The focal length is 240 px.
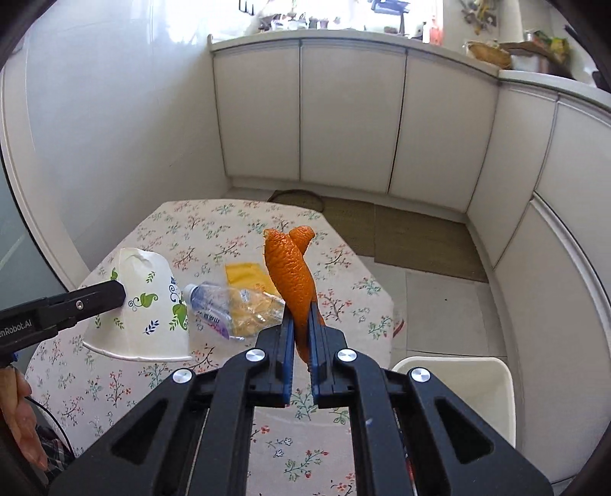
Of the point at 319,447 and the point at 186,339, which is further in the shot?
the point at 319,447

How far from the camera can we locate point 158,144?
2.165ft

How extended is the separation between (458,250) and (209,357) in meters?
0.971

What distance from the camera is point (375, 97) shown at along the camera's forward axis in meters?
0.723

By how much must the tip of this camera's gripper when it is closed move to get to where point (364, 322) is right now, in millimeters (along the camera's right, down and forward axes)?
(91, 65, 196)

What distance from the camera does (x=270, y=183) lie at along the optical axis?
1.141 m

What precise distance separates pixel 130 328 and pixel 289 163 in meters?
1.009

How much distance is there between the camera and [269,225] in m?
0.486

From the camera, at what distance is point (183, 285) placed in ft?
1.235

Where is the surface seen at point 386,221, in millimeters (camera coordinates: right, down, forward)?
(370, -135, 970)

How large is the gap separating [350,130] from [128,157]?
2.699 ft

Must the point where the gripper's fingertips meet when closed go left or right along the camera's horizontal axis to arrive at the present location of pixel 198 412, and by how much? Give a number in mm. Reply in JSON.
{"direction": "left", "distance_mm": 35}

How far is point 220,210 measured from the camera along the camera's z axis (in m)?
0.523

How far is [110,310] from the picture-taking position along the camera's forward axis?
0.396ft

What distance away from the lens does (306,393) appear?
9.80 inches

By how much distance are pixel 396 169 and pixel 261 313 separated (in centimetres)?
86.2

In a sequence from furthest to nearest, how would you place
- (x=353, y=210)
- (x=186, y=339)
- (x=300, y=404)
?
(x=353, y=210), (x=300, y=404), (x=186, y=339)

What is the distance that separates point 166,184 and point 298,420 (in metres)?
0.865

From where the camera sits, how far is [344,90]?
0.738m

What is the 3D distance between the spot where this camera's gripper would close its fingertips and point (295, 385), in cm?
18.1

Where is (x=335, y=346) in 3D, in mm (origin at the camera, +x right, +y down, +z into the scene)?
(14, 37, 88)

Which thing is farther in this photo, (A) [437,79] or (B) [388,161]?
(B) [388,161]

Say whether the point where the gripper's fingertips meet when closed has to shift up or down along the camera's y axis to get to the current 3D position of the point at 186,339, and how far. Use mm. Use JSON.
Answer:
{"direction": "down", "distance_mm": 29}

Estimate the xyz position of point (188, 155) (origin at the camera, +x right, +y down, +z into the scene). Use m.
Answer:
(-0.463, -0.403, 0.837)

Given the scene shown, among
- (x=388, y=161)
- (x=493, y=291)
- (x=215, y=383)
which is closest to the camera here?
(x=215, y=383)

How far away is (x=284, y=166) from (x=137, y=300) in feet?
3.291

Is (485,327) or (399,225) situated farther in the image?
(399,225)
